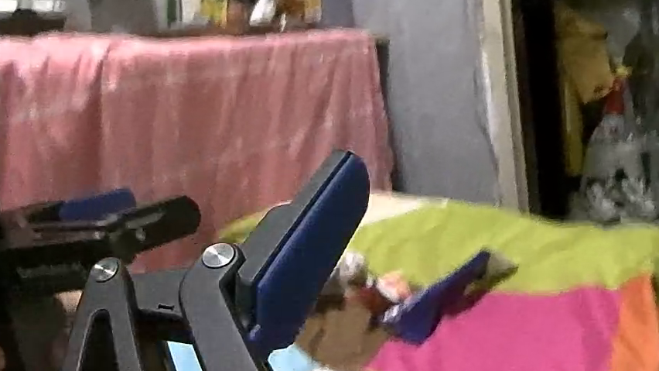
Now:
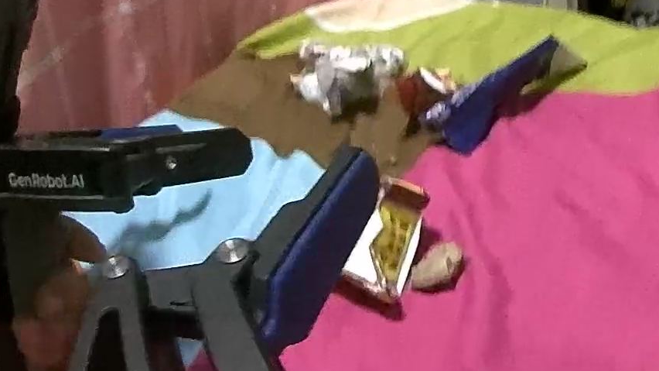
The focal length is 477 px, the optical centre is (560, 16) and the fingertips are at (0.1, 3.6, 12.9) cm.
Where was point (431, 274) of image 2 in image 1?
out of view
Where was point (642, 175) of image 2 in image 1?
[556, 361]
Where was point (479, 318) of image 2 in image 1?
out of view
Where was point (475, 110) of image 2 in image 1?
[423, 311]
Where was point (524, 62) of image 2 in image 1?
[463, 272]
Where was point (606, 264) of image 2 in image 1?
out of view
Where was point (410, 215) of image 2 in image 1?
out of view
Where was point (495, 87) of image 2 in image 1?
[439, 292]
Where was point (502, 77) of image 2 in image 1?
[445, 284]
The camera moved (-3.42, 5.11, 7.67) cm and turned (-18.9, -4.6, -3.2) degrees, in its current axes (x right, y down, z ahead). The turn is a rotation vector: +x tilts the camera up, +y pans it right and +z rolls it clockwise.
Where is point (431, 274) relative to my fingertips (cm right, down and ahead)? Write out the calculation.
Match in image 1: out of view, so can't triangulate
Estimated depth ~ 17.6 cm
Right of the camera ~ -5.5 cm
Down from the camera ~ 11.0 cm
From the fingertips = (right, down, depth) - fingertips = (-5.5, 11.0, 17.6) - (0.1, 3.6, 12.9) = (-5.6, 7.4, 4.7) cm
Between the fingers? no
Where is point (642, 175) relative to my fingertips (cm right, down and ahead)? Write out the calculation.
Match in image 1: (556, 361)
Lens distortion: too large to triangulate
Estimated depth ~ 24.6 cm
Right of the camera ~ 4.4 cm
Down from the camera ~ 8.6 cm
From the fingertips = (right, down, depth) - fingertips = (4.4, 8.6, 24.6) - (0.1, 3.6, 12.9) = (4.3, 5.0, 11.7) cm
Between the fingers? no
